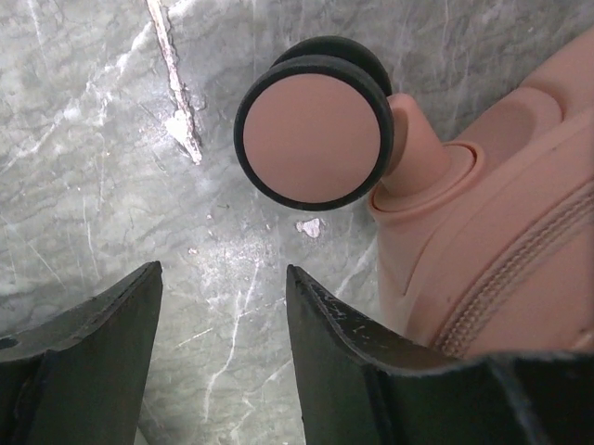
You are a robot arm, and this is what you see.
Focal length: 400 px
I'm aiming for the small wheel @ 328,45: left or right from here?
To line up with the small wheel @ 328,45, the gripper must shift right.
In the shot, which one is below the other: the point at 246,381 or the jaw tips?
In the shot, the point at 246,381 is below the jaw tips.
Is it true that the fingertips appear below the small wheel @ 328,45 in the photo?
Yes.
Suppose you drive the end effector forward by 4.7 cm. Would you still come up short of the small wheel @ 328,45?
yes
